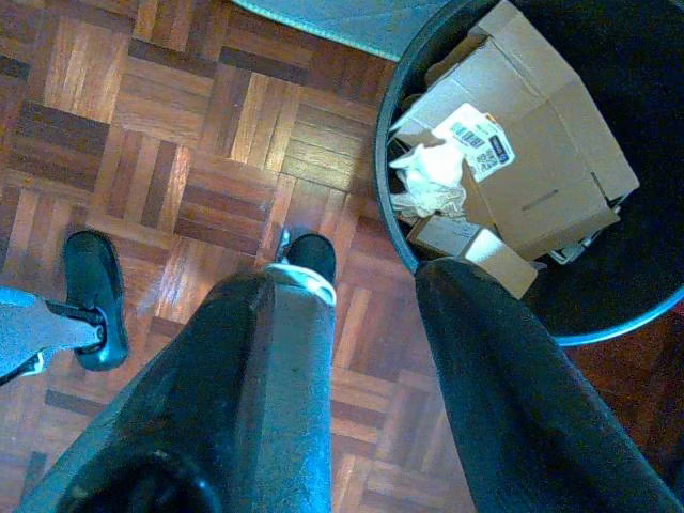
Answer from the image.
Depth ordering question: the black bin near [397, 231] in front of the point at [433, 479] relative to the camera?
Yes
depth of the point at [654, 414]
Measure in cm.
Around 62.7 cm.
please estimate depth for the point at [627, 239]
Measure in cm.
I'd say 38.8 cm.
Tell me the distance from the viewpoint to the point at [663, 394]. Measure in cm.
Somewhere near 62.3 cm.
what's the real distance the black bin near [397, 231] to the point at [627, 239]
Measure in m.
I get 0.230 m.
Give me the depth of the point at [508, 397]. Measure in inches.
Around 2.3 in.
